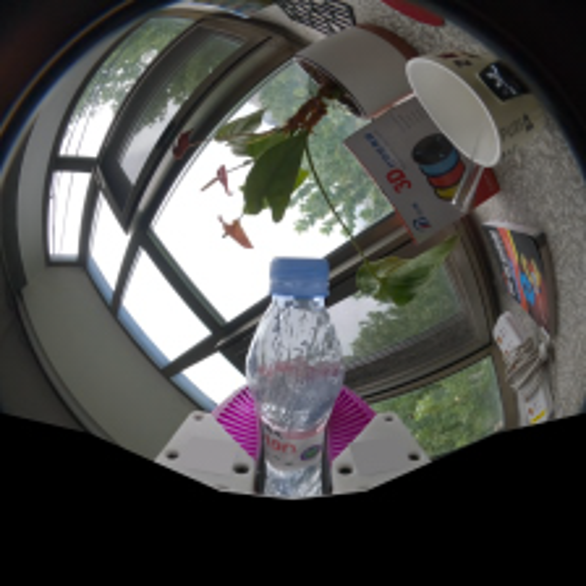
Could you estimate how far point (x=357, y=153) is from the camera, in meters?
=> 0.292 m
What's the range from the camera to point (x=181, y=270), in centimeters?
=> 103.7 cm
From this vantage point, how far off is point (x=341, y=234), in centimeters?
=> 72.1 cm
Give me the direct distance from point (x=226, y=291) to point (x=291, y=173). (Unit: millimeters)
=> 765 mm
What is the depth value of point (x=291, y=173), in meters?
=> 0.324 m
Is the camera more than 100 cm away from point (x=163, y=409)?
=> Yes
